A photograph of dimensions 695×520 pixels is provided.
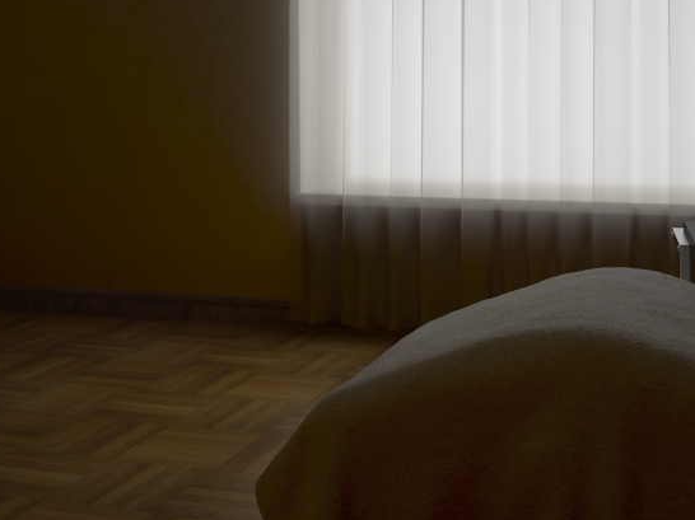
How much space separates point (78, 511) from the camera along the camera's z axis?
8.17ft

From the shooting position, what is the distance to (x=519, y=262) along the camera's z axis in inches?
144

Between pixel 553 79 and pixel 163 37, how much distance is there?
1.46m

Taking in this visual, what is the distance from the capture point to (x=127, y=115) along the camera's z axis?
419 cm

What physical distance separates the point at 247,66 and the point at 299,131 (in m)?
0.34

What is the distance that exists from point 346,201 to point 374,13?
642mm

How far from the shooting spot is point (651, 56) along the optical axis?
3.38m

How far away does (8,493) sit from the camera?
2602 millimetres

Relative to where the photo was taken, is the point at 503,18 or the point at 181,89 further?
the point at 181,89

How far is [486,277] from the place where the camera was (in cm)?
368

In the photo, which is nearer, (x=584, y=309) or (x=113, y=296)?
(x=584, y=309)

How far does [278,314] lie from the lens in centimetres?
408

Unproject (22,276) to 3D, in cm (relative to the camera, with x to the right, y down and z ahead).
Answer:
(-123, 5, 446)

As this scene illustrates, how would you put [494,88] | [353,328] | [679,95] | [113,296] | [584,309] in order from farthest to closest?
1. [113,296]
2. [353,328]
3. [494,88]
4. [679,95]
5. [584,309]

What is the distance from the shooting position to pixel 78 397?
330 cm

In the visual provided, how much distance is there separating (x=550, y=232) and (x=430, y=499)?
189 cm

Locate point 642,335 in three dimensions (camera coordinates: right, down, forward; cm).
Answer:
(46, 12, 175)

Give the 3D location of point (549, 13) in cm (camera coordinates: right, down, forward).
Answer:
(64, -78, 348)

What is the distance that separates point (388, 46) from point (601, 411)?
2.21 metres

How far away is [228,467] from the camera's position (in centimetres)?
272

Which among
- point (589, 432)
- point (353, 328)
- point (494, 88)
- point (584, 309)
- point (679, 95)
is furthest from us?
point (353, 328)

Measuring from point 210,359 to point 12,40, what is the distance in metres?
1.57

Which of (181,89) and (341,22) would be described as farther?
(181,89)
